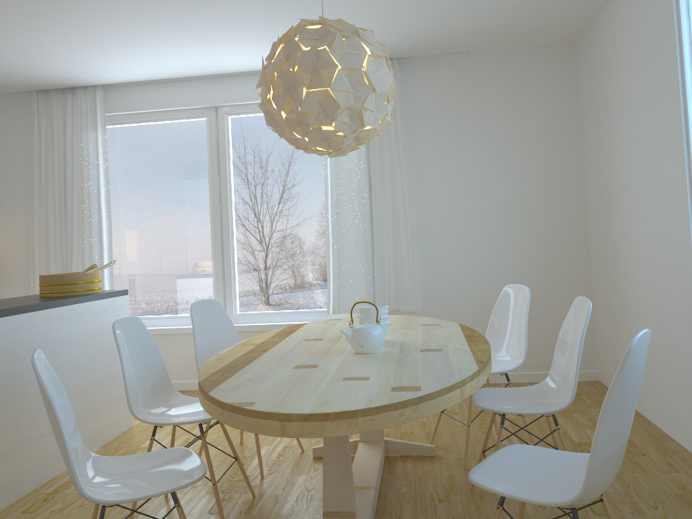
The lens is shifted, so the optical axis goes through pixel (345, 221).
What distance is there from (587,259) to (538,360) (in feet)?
2.95

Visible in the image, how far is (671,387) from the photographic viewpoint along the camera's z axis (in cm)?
333

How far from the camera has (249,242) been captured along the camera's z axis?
524 centimetres

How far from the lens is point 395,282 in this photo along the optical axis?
4.87 meters

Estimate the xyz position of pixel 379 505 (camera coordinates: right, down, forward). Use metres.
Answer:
(0.15, 1.28, 2.69)

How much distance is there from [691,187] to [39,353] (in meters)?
2.87

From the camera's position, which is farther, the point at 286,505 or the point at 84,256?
the point at 84,256

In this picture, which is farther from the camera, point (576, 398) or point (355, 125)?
point (576, 398)

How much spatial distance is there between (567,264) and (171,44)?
3499mm

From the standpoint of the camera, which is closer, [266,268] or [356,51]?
[356,51]

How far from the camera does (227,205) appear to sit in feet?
17.2

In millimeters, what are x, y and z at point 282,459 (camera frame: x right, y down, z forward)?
(-356, 1328, 3335)

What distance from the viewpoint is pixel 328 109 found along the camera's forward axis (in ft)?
8.22

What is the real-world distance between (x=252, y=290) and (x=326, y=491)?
3.27 m

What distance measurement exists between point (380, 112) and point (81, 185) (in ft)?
11.9

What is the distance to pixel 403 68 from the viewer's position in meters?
5.03

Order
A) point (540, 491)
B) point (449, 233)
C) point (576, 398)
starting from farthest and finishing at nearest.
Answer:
1. point (449, 233)
2. point (576, 398)
3. point (540, 491)

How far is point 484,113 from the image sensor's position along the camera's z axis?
4936mm

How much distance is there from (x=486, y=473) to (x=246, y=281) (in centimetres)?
368

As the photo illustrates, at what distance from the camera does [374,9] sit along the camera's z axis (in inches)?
154

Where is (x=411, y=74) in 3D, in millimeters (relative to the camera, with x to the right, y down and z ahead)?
(553, -1235, 5020)

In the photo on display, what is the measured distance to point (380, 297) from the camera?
4.91 metres

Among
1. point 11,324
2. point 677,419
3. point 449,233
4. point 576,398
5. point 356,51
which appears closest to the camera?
point 356,51
